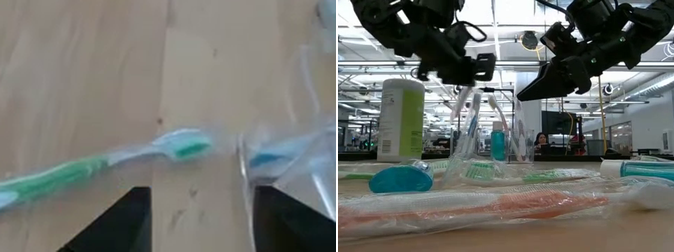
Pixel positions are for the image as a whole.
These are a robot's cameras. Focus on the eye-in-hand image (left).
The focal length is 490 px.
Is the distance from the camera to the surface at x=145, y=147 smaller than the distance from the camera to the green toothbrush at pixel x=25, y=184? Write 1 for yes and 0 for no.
0
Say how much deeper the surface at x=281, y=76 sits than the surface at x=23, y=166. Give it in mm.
115 millimeters
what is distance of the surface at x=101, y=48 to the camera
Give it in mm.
317 millimeters
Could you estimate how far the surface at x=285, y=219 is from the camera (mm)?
87 millimeters
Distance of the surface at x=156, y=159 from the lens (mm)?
274 millimeters
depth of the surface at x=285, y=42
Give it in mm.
387 millimeters
